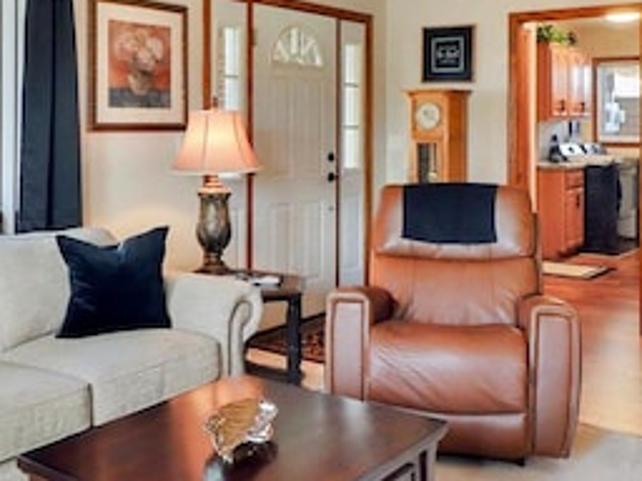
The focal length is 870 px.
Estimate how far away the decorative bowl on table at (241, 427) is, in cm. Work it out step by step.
Endpoints: (205, 429), (274, 429)
Physical size ≈ 15.4 cm
Size in the image = 274 − 205 = 69 px
Distance = focal length × physical size / size in the image = 870 × 15.4 / 69 = 194.2 cm
